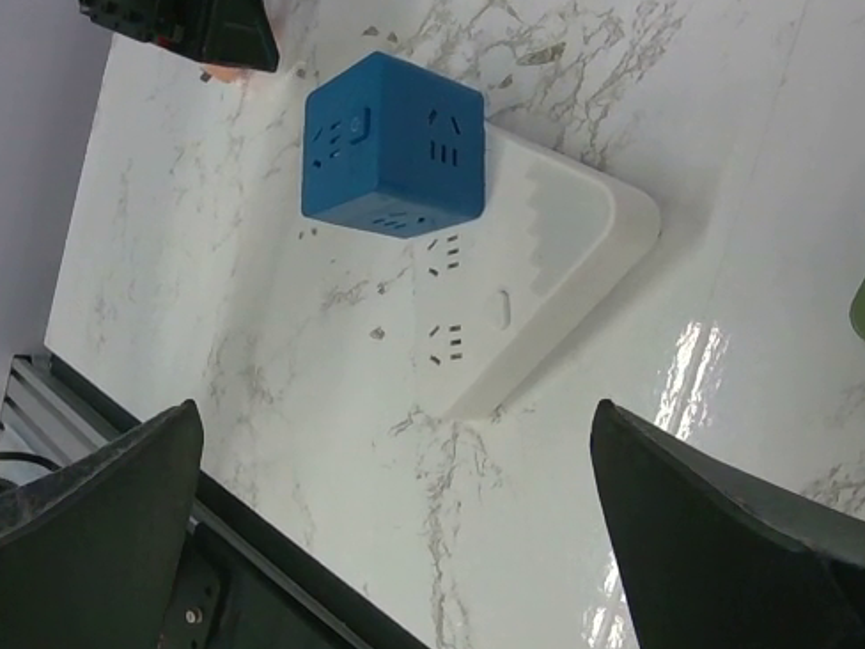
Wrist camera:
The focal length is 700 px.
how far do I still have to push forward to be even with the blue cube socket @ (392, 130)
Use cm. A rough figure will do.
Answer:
Approximately 16 centimeters
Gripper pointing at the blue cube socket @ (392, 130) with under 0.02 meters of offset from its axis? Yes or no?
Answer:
No
